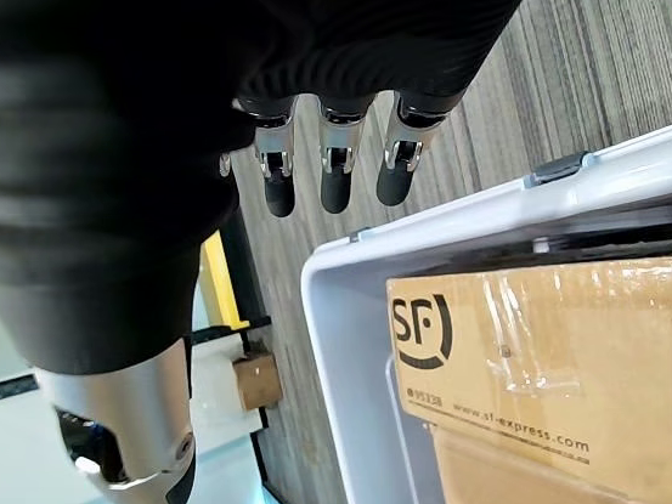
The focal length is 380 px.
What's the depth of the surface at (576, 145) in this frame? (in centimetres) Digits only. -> 50.9
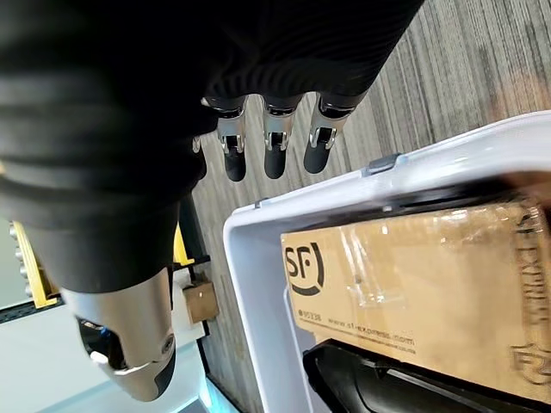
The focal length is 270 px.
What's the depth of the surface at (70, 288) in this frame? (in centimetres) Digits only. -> 6.3
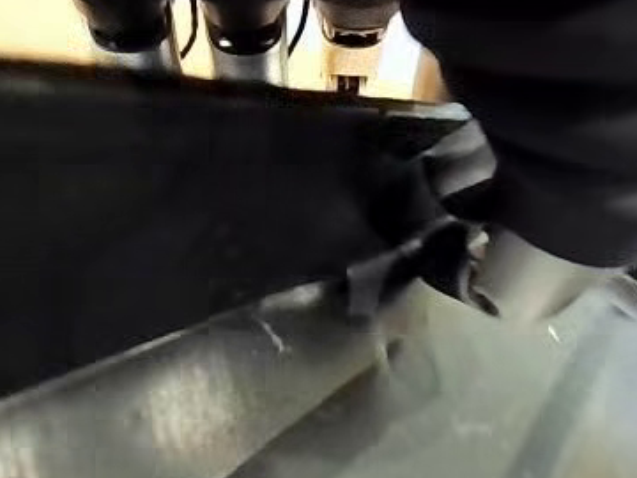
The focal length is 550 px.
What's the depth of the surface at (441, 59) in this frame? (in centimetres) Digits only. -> 6.9
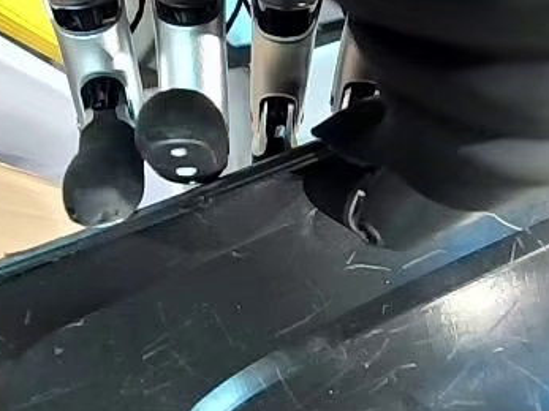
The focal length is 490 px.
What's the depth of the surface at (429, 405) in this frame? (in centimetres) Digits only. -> 16.4
